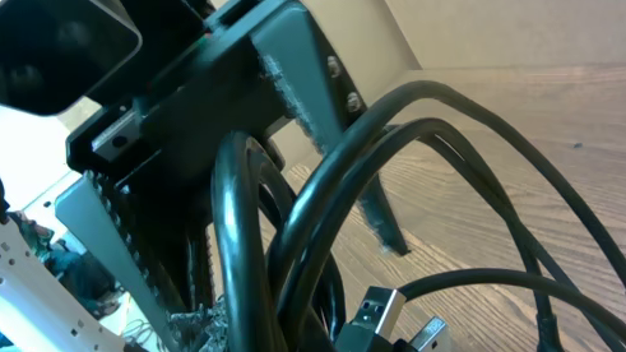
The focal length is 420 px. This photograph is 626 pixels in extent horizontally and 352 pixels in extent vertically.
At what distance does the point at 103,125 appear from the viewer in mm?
152

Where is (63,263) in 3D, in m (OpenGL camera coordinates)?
(-1.998, -0.700, -3.152)

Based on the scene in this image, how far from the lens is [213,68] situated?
138mm

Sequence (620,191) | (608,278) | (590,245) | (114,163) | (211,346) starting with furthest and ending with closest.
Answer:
(620,191), (590,245), (608,278), (114,163), (211,346)

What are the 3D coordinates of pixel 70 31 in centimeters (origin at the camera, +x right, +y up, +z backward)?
(-6.2, 3.7, -10.0)

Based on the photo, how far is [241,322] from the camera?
63 millimetres

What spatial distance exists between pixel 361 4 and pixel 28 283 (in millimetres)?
918

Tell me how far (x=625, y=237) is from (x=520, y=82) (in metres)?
0.401

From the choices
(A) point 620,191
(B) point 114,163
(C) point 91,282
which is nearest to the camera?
(B) point 114,163

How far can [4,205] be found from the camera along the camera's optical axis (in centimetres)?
35.1

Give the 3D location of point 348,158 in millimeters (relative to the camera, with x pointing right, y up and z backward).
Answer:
(7, 4, -90)

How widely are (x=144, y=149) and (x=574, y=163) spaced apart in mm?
524

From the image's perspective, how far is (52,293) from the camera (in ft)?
1.231

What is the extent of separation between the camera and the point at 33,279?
1.187 ft

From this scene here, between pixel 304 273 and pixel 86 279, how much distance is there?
374.6 centimetres

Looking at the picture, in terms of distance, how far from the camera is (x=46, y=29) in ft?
0.317

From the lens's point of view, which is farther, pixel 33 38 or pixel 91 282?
pixel 91 282

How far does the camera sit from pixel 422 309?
475 millimetres

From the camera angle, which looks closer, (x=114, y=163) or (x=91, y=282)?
(x=114, y=163)

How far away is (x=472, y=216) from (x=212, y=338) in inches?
20.61

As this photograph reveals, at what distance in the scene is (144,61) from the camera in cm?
14.4

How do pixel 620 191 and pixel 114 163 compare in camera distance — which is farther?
pixel 620 191

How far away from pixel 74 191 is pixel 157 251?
0.118 ft
